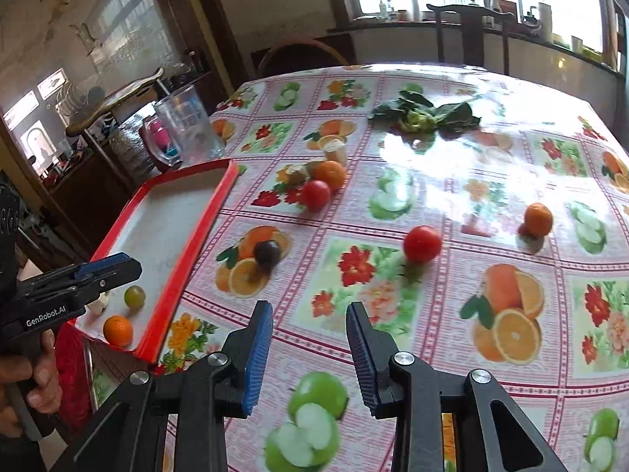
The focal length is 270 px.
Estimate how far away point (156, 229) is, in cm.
35.8
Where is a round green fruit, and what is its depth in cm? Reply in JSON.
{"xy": [322, 388], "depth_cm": 17.0}
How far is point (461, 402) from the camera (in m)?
0.061
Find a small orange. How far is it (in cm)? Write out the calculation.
Location: (329, 171)
Edge pixels: (318, 165), (344, 182)
Apparent span = √((344 - 318)² + (182 - 165)²) = 31 px
Real span ≈ 3.5 cm
Depth = focal length · real span / apparent span = 270 · 3.5 / 31 = 30.5 cm
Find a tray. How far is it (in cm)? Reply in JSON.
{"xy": [163, 228], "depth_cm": 35.5}
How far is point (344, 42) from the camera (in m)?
1.313
